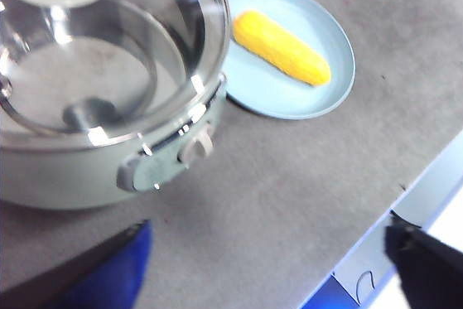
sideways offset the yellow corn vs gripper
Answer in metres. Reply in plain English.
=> That's 0.011 metres to the right.
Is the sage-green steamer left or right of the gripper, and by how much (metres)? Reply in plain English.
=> 0.131 metres to the left, roughly.
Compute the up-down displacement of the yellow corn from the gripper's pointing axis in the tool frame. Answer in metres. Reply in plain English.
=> Move 0.034 metres up.
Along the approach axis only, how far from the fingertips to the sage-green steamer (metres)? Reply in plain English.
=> Approximately 0.126 metres.
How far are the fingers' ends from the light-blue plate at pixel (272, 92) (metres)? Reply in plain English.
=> It measures 0.342 metres.
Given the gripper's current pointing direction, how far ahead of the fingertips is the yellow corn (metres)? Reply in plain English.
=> Estimated 0.352 metres.
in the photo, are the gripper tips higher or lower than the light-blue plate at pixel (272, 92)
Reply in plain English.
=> In the photo, the gripper tips appear lower than the light-blue plate at pixel (272, 92).
